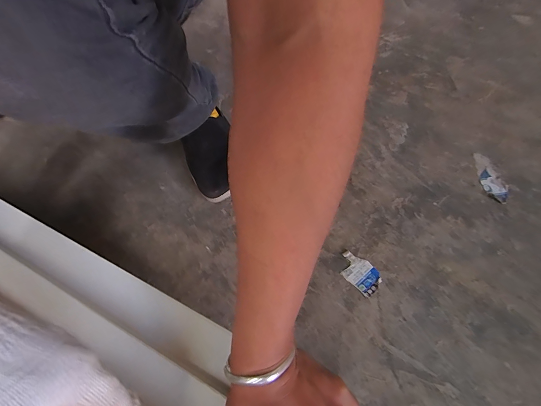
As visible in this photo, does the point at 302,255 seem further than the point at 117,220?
No

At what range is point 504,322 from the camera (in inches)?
16.02

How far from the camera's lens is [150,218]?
1.622 ft

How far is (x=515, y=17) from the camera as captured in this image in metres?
0.686

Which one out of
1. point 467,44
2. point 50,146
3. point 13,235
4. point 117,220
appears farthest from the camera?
point 467,44

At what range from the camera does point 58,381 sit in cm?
15.5

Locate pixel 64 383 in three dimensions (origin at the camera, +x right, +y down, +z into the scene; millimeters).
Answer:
(-113, 99, 157)

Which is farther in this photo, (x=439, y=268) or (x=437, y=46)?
(x=437, y=46)

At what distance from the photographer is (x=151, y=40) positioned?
0.695ft

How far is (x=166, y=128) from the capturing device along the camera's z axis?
0.364 metres

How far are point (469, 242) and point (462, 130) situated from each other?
23.3 cm

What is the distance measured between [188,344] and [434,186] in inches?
18.22

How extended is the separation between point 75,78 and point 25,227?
0.273 meters

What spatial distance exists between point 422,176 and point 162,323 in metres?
0.472

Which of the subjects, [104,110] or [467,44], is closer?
[104,110]

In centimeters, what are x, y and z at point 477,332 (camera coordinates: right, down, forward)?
(29.2, 18.3, 40.3)

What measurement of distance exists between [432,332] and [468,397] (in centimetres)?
8.2

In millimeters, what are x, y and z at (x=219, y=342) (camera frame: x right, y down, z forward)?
(-51, 139, 285)

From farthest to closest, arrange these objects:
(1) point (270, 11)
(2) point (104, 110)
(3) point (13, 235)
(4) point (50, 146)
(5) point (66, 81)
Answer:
(4) point (50, 146) > (3) point (13, 235) > (2) point (104, 110) > (5) point (66, 81) > (1) point (270, 11)

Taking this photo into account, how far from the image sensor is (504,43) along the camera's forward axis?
656mm

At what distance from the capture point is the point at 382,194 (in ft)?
1.625

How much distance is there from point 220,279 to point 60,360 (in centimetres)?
28.8

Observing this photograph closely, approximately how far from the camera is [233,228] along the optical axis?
484 millimetres
